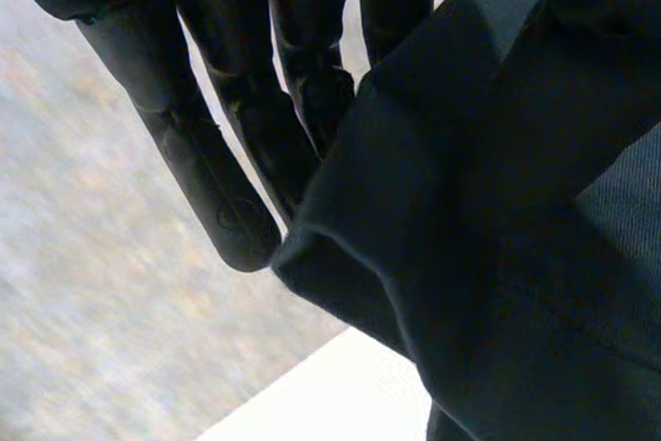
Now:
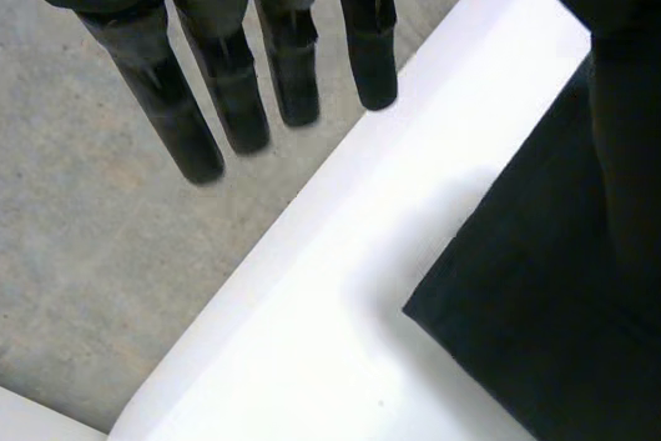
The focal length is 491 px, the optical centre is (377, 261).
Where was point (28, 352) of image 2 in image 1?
[49, 434]
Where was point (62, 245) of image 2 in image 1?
[119, 348]
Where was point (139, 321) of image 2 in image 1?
[156, 426]
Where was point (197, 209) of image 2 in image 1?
[240, 342]
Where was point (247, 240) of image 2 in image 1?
[271, 376]
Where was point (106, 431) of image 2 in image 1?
out of view
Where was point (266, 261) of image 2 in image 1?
[291, 407]
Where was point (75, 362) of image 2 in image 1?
out of view
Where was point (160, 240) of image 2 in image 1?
[200, 361]
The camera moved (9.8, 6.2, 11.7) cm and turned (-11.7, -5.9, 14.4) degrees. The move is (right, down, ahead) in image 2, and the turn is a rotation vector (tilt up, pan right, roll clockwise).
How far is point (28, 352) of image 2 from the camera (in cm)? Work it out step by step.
In image 1: (49, 434)
Lens distortion: small
Without the rotation = (49, 434) rotated by (11.7, 5.9, -14.4) degrees = (169, 383)
Parallax in x = 169 - 28 = 141 px
Pixels from centre = 169 - 377 = -208 px
Depth = (focal length · move right - pixels from centre · move ahead) / parallax = (491 · 9.8 - (-208) · 11.7) / 141 = (4811.8 - (-2433.6)) / 141 = 7245.4 / 141 = 51.4 cm
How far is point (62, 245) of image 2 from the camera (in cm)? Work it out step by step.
In image 1: (119, 348)
Lens distortion: small
Without the rotation = (119, 348) rotated by (11.7, 5.9, -14.4) degrees = (201, 297)
Parallax in x = 201 - 62 = 139 px
Pixels from centre = 201 - 377 = -176 px
Depth = (focal length · move right - pixels from centre · move ahead) / parallax = (491 · 9.8 - (-176) · 11.7) / 139 = (4811.8 - (-2059.2)) / 139 = 6871 / 139 = 49.4 cm
